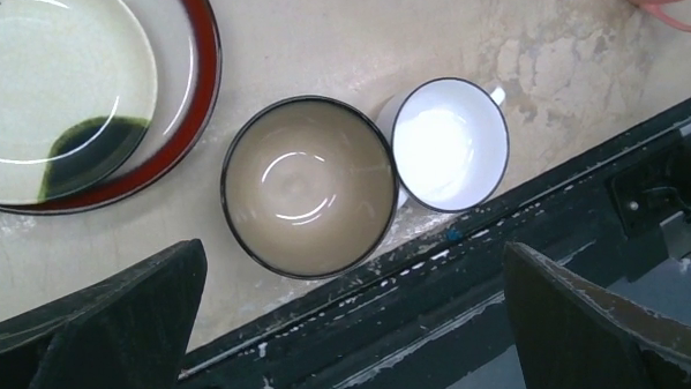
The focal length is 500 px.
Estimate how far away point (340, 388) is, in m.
0.399
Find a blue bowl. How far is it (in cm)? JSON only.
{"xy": [309, 186], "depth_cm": 39.9}
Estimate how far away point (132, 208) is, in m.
0.353
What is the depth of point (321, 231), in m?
0.388
